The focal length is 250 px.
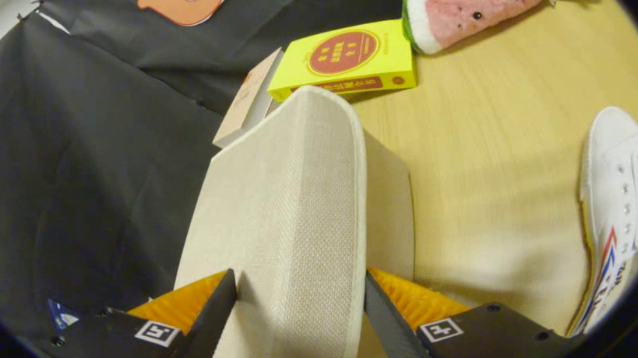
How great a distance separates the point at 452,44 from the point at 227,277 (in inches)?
17.43

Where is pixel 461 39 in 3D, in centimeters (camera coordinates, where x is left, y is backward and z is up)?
(-23.5, -29.0, 24.7)

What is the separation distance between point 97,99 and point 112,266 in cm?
72.4

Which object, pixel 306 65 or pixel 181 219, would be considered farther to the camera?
pixel 181 219

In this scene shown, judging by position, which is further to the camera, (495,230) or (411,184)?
(411,184)

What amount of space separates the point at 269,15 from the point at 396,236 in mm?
680

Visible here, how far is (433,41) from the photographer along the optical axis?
0.284 m

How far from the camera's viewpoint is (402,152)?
310 millimetres

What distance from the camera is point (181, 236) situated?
81.9cm

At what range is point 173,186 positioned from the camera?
2.643ft

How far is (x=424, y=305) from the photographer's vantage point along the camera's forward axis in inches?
3.67

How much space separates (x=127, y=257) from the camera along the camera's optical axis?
68.1cm

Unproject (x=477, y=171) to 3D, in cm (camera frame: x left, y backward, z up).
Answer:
(-16.5, -22.3, 0.5)

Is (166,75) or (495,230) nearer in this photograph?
(495,230)

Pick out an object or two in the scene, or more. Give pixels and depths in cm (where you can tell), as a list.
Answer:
- yellow book (351, 60): 36.0 cm
- wooden table (497, 187): 19.9 cm
- white shoe (619, 202)

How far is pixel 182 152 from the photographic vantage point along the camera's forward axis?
82.5 centimetres

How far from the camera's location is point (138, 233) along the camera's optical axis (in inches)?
28.28

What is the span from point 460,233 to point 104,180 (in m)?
0.987
